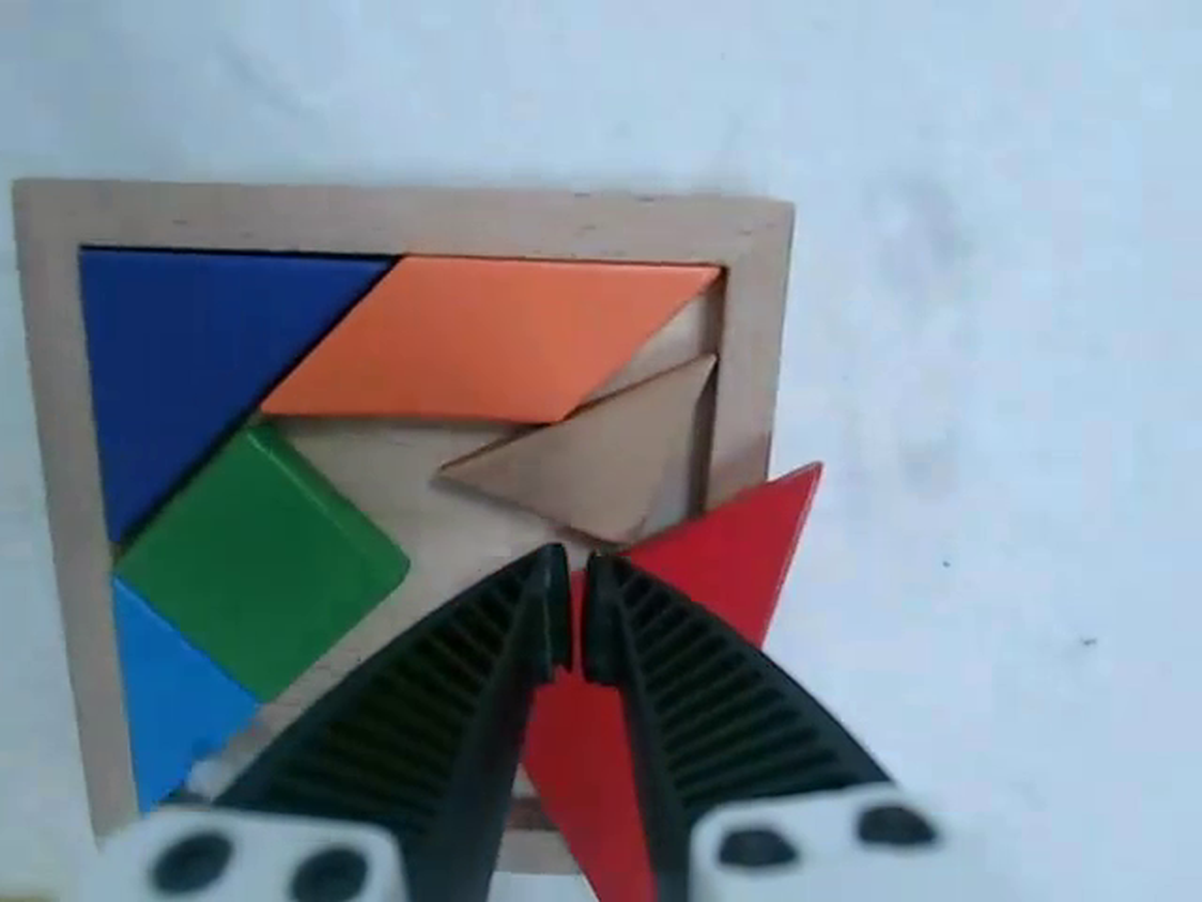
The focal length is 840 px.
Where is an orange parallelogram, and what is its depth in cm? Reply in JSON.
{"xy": [487, 339], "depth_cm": 14.2}
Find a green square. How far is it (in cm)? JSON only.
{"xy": [263, 555], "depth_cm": 14.9}
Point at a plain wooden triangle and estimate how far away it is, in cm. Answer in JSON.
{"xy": [601, 461], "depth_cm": 14.9}
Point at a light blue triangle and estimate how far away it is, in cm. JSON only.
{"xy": [171, 688], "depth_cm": 15.9}
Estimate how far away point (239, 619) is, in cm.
15.3
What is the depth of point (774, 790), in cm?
8.4
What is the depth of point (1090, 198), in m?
0.142
